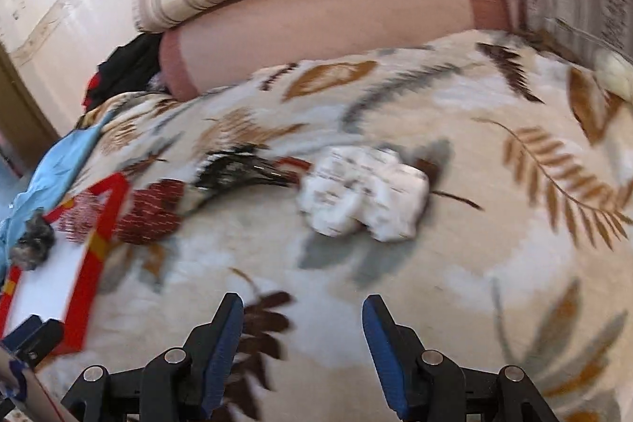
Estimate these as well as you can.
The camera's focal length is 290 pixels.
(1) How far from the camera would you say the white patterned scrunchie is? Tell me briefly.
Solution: That's 19.2cm.
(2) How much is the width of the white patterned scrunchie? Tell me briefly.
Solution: I'd put it at 9.6cm.
